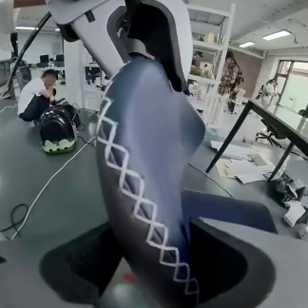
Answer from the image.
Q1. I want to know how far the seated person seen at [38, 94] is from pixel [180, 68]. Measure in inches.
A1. 73.6 in

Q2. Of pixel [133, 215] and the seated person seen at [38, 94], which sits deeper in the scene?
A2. The seated person seen at [38, 94], by depth.

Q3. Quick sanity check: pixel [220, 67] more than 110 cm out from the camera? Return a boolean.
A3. true

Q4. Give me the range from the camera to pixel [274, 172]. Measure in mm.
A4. Estimated at 1170 mm.

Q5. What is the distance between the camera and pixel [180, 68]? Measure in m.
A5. I'd say 0.119 m.

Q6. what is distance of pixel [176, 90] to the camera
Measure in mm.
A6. 134 mm or so.

